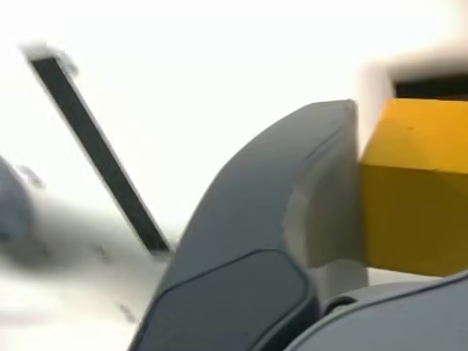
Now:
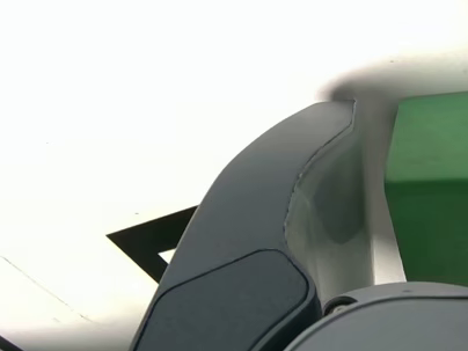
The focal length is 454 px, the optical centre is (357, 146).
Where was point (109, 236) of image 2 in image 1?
[391, 75]
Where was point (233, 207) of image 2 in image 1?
on the gripper
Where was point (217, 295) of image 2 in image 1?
on the gripper
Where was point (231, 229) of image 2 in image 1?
on the gripper
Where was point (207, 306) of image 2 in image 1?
on the gripper
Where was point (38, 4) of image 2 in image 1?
out of view
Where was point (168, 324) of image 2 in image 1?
on the gripper
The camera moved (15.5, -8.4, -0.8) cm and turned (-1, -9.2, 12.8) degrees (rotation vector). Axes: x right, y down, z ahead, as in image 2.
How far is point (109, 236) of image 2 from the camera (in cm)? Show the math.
Same point in image 1: (391, 75)
Lens distortion: small
With the camera's turn undone = (391, 75) rotated by (1, 9.2, -12.8) degrees = (447, 51)
Disparity in x = 447 - 109 = 338 px
Pixels from centre = 447 - 357 = 90 px
Depth = (focal length * move right - pixels from centre * move ahead) / disparity = (454 * 15.5 - 90 * (-0.8)) / 338 = (7037 - (-72)) / 338 = 7109 / 338 = 21.0 cm
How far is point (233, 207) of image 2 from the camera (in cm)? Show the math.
Same point in image 1: it moves with the camera, so can't triangulate
Estimated depth ~ 8.5 cm
